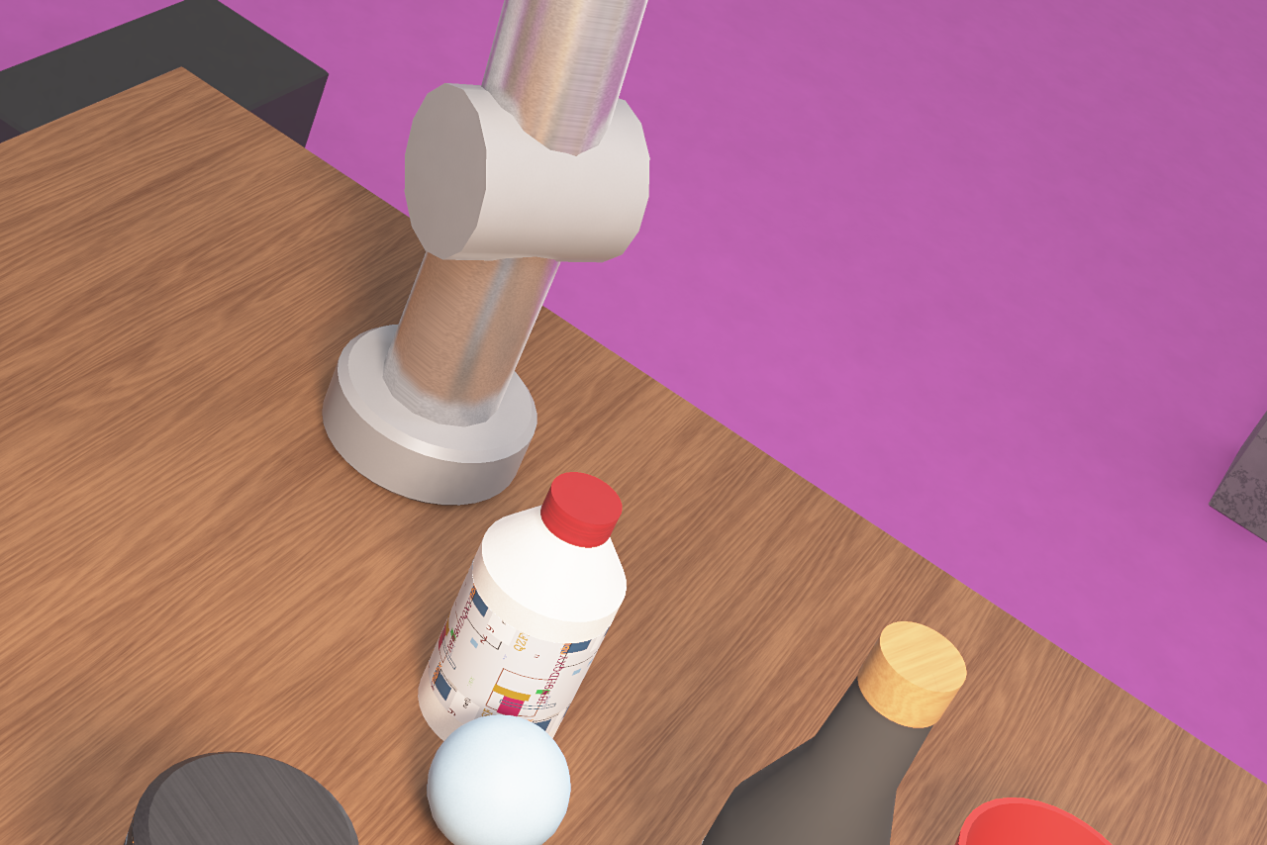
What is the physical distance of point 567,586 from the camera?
848mm

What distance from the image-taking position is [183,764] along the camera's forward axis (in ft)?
2.283

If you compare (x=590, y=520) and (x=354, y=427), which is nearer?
(x=590, y=520)

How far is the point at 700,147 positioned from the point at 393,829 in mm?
2547

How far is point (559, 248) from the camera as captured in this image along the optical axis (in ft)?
3.092

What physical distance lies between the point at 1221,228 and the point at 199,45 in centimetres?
200.1

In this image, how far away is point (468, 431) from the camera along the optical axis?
3.295 ft

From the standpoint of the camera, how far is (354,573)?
3.135 feet

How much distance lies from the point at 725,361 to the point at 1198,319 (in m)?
1.001

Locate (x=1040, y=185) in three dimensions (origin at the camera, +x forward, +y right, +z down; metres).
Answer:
(3.658, 0.695, -0.404)

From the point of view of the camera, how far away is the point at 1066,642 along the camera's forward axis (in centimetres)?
269.0

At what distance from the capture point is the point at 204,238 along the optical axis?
1.104 metres

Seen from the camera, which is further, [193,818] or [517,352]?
[517,352]

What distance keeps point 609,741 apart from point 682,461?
21.4 centimetres

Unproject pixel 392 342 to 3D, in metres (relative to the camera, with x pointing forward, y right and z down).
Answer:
(1.011, -0.114, -0.038)

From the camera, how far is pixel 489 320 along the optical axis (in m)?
0.966

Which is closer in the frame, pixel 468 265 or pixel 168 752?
pixel 168 752
